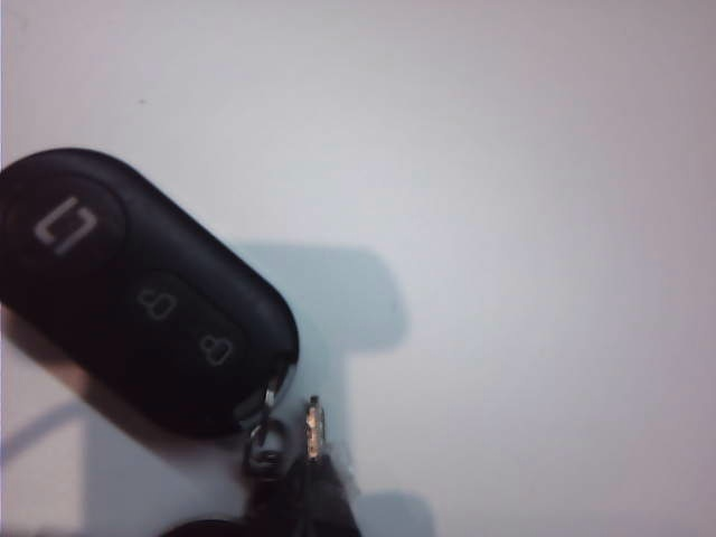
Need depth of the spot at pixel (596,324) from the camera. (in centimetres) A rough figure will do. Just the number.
14
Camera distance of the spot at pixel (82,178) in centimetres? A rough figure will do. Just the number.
10
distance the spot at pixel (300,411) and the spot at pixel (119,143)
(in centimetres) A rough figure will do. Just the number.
7
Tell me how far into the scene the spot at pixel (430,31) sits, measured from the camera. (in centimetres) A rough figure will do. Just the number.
15
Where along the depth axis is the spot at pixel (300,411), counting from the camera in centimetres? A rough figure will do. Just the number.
11
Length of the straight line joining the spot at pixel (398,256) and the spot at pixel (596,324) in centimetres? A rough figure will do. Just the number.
6
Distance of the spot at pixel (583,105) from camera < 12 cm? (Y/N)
N
